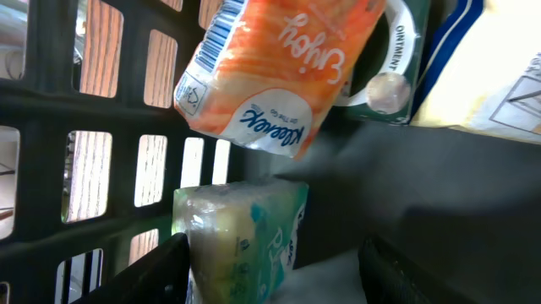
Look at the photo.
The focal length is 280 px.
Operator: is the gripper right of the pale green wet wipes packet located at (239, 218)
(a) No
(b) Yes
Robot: (b)
